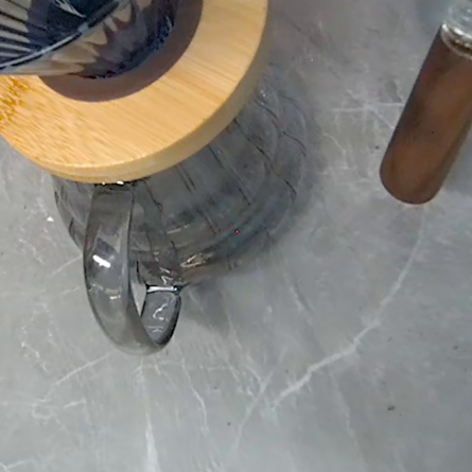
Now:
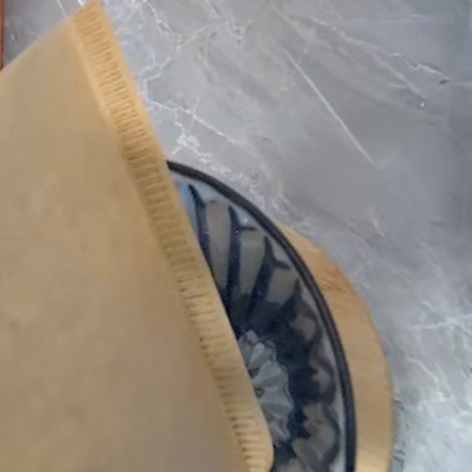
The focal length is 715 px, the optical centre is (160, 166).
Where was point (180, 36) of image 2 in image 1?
out of view
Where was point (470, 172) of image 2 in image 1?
out of view
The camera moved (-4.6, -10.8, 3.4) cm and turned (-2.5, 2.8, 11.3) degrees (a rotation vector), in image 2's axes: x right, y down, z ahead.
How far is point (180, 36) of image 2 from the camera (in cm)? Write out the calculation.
Match in image 1: out of view, so can't triangulate
Depth by eye: about 34.7 cm
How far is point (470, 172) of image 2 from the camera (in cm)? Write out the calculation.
Match in image 1: out of view, so can't triangulate
Depth by eye: about 28.8 cm
